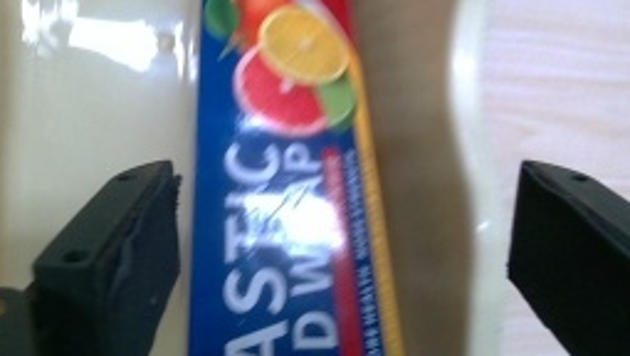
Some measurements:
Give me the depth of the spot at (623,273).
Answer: Approximately 7.4 cm
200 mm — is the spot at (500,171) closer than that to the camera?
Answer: No
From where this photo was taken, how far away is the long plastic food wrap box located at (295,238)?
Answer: Approximately 13.3 cm
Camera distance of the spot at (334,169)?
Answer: Approximately 14.2 cm
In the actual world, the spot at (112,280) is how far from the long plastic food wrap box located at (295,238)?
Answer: Approximately 6.5 cm
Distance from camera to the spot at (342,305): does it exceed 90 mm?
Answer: Yes
